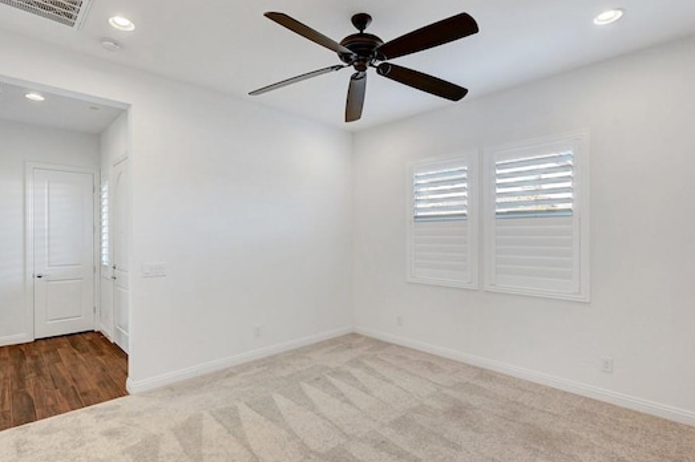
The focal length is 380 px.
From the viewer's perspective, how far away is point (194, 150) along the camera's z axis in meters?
3.68

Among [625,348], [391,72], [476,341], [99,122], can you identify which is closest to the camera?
[391,72]

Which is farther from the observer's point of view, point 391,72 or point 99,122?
point 99,122

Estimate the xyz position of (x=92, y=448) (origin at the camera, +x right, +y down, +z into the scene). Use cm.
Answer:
(-166, 142, 239)

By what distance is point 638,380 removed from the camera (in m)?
3.03

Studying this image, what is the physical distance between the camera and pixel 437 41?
205 centimetres

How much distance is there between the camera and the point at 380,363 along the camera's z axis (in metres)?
4.02

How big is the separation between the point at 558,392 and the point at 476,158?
232 cm

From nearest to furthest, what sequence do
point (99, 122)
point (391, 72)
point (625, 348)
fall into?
point (391, 72), point (625, 348), point (99, 122)

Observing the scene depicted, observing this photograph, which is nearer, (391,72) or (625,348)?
(391,72)

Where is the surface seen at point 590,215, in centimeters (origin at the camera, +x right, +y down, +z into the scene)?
(204, -13, 324)

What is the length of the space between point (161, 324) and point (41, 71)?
7.37ft

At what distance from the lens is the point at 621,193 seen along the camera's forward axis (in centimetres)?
311

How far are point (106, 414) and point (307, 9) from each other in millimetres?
3278

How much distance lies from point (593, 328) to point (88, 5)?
4432mm

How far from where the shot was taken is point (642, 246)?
302cm

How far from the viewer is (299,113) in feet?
14.8

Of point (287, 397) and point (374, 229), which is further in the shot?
point (374, 229)

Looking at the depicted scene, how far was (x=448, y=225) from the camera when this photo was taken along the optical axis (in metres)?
4.24

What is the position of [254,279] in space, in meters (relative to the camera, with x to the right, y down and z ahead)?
(-1.04, 0.54, 4.15)

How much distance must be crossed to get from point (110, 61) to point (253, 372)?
3.08 m

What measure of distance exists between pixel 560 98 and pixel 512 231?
4.11 ft

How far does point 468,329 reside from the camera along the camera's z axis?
160 inches
